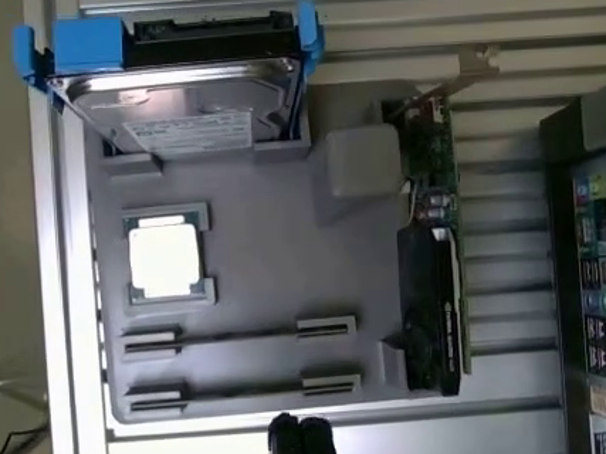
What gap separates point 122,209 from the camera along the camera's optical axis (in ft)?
1.127

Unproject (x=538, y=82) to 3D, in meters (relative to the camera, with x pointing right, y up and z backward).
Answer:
(0.155, 0.095, -0.392)

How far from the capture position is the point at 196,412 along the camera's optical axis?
34.1 cm

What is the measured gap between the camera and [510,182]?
0.385 meters

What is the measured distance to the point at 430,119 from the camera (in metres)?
0.302

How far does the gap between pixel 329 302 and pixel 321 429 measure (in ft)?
0.696

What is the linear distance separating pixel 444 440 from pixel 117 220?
257 mm

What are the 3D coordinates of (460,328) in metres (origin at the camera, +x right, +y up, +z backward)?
(0.080, -0.052, -0.291)

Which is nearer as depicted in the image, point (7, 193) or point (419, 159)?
point (419, 159)

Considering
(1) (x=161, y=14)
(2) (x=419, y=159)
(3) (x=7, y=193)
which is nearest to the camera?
(2) (x=419, y=159)

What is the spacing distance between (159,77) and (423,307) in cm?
18.2

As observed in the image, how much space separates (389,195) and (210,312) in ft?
0.541

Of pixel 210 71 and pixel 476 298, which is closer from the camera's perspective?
pixel 210 71

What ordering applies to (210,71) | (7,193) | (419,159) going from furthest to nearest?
(7,193) > (419,159) > (210,71)

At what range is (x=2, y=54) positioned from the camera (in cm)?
123.2

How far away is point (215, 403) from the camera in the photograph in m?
0.341

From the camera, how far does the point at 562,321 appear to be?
362 millimetres

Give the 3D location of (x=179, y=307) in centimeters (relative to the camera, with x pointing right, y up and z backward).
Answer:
(-7.7, -5.0, -34.0)

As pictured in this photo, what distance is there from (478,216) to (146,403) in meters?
0.245

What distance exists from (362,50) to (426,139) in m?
0.105

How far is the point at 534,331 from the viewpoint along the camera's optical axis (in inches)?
14.86

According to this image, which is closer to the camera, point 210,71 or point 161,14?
point 210,71

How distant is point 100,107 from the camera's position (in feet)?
0.763
